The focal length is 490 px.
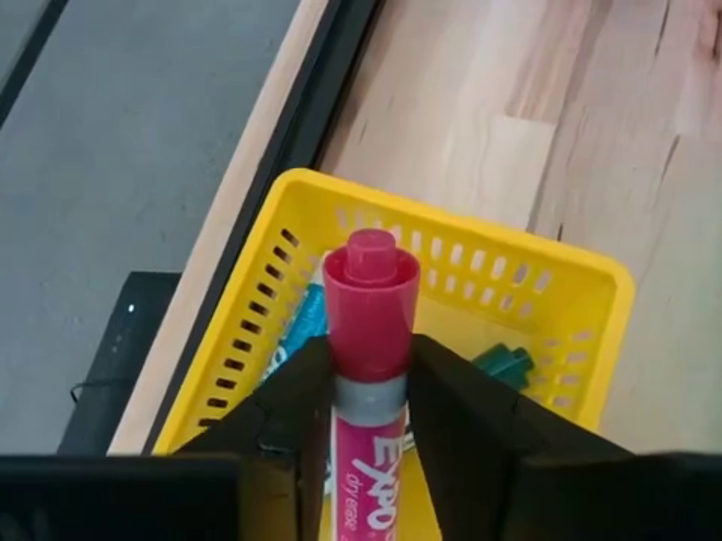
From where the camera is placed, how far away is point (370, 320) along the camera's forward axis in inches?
3.73

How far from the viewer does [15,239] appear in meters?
1.295

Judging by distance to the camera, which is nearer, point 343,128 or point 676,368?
point 676,368

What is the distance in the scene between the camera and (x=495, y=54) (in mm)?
230

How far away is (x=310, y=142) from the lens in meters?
0.220

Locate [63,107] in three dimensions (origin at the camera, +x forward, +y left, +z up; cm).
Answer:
(140.4, 89.5, 49.2)

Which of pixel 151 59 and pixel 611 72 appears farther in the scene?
pixel 151 59

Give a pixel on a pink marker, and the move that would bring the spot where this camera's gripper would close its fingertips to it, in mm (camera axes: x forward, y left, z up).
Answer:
(367,382), offset (-9, 1, -3)

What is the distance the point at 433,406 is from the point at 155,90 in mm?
1511

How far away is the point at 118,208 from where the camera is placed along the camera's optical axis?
127.0 centimetres

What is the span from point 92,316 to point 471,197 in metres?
1.230

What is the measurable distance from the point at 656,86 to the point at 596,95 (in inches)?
0.93

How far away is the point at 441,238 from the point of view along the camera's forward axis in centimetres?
15.8

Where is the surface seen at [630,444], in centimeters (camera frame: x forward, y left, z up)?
(17.9, -9.6, -6.2)

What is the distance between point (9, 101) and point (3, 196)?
336 millimetres

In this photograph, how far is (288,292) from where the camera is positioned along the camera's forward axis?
0.183 metres

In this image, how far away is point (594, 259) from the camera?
5.56 inches

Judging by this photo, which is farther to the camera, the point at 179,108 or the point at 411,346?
the point at 179,108
